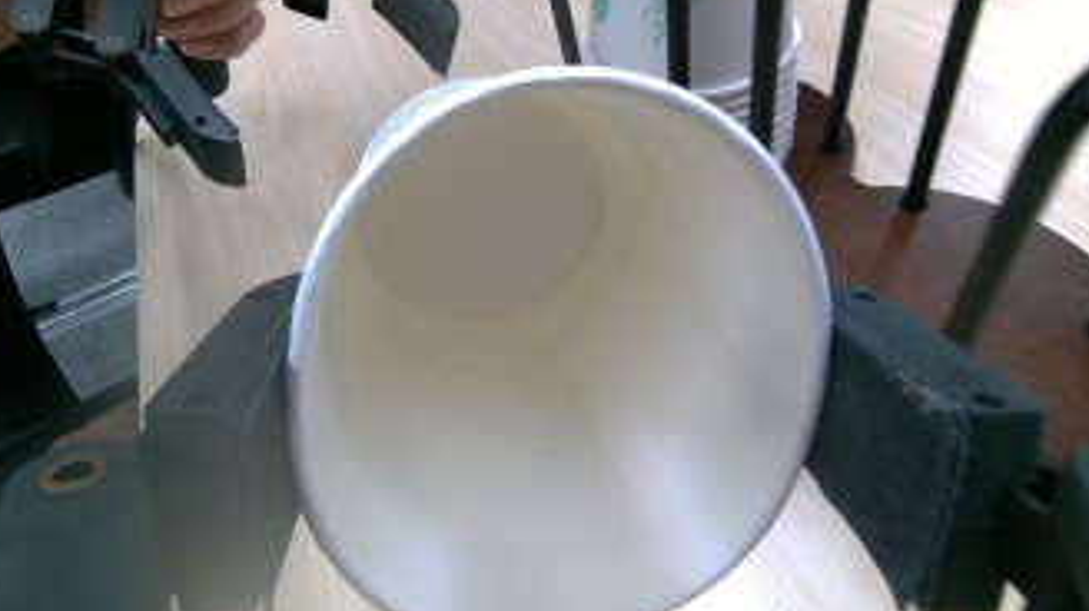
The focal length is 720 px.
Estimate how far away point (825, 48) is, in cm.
32.5
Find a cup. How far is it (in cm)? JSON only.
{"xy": [562, 310], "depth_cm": 15.1}
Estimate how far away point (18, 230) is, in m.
1.542
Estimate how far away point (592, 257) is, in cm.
15.2
